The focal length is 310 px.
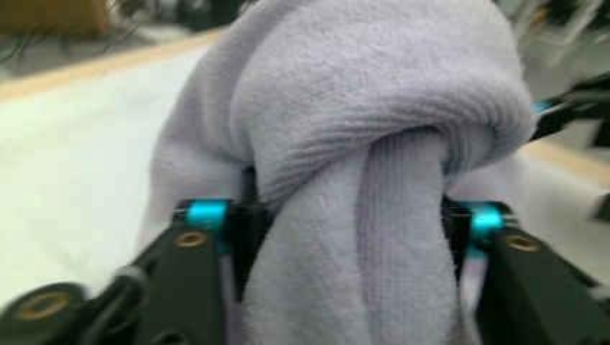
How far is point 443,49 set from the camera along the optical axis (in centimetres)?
6.8

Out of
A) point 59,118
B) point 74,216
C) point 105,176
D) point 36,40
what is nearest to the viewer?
point 74,216

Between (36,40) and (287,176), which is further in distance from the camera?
(36,40)

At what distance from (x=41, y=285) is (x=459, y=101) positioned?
7.59 inches

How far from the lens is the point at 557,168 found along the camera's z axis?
0.319 metres

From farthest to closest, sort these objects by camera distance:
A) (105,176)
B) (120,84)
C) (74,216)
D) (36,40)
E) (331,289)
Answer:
(36,40)
(120,84)
(105,176)
(74,216)
(331,289)

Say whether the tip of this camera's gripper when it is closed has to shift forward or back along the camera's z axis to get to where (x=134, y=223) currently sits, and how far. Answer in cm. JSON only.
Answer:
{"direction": "forward", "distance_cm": 7.0}

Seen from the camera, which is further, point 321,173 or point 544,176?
point 544,176

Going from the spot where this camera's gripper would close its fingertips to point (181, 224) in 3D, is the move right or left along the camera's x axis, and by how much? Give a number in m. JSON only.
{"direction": "left", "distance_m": 0.041}

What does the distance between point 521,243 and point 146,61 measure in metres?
0.381

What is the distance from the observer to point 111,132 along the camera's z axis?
242 millimetres

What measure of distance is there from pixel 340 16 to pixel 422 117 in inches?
1.19

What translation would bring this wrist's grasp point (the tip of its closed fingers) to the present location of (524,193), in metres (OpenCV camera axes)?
(0.184, 0.011, 0.160)

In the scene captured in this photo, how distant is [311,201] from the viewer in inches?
2.64

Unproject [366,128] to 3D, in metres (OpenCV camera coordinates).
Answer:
(0.012, -0.009, 0.064)

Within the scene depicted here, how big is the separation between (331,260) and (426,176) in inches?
1.13

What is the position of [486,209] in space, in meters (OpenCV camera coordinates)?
(0.048, 0.010, 0.081)

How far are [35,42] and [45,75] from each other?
74.38 inches

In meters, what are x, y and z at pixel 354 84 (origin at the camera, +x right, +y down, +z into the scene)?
(0.010, -0.019, 0.065)

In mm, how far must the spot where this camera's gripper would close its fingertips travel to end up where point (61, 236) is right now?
156

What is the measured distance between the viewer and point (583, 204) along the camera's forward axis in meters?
0.277

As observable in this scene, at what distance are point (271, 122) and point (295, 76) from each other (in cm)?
1.2

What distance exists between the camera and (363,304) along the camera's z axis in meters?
0.064

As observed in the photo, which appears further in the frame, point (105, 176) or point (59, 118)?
point (59, 118)

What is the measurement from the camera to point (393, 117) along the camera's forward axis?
0.209 feet

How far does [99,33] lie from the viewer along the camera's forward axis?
1.783 meters

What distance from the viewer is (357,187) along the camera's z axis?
0.069 meters
